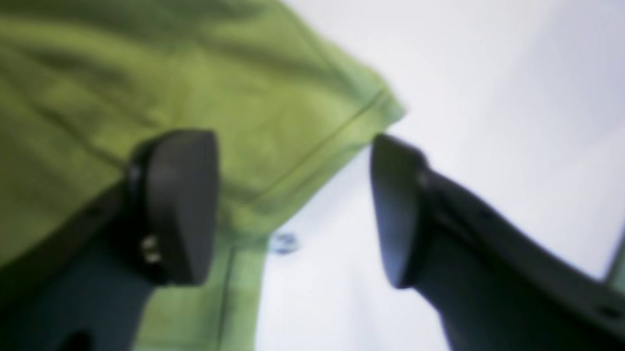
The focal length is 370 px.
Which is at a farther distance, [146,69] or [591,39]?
[591,39]

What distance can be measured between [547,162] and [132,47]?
0.248 m

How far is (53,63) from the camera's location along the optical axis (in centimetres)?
14.8

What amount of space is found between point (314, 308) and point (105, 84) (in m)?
0.147

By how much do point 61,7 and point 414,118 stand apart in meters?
0.173

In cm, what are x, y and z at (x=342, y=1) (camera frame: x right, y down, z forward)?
(1.4, -8.5, 18.3)

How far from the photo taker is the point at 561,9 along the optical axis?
234 mm

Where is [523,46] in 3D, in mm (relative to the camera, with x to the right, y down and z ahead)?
(124, -76, 226)

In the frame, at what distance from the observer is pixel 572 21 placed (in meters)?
0.238

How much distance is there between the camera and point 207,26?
0.550 feet

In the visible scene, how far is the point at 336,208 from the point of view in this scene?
0.192 m

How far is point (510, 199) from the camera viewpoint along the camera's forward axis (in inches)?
9.19

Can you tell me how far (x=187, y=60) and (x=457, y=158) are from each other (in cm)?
15.5

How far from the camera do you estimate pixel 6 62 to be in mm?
142

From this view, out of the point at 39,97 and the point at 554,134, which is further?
the point at 554,134

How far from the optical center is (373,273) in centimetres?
20.3

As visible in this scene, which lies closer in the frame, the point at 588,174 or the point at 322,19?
the point at 322,19

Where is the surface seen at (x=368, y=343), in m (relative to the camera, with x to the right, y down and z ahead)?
(0.031, 0.095, 0.206)

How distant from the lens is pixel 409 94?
0.203m

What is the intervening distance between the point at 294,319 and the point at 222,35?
0.476ft

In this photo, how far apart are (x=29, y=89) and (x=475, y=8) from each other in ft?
0.736
